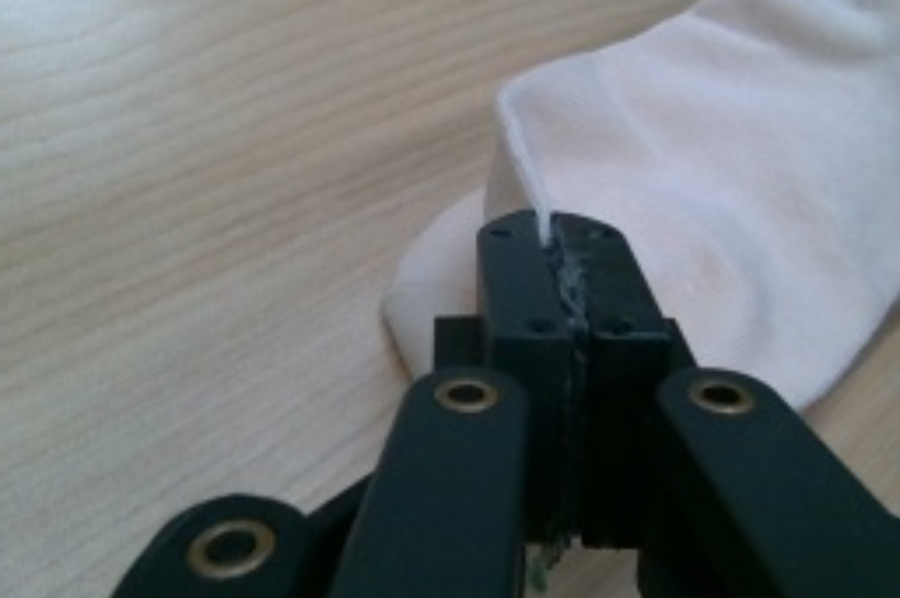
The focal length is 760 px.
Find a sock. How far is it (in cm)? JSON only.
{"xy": [800, 138], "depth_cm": 17.4}
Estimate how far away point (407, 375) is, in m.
0.148
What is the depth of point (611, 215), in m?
0.151
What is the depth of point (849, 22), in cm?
18.3
